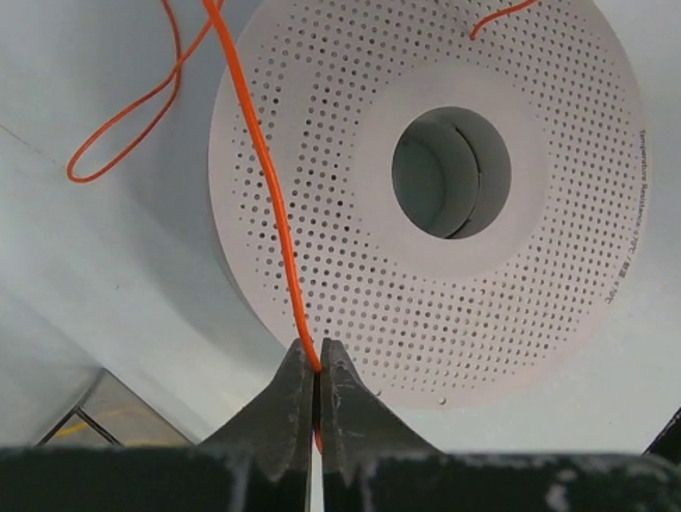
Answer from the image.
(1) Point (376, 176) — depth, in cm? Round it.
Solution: 22 cm
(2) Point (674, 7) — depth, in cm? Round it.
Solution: 34 cm
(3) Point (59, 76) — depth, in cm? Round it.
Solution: 25 cm
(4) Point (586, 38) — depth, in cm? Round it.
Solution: 25 cm
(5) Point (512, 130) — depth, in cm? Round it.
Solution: 24 cm
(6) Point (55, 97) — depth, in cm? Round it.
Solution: 25 cm
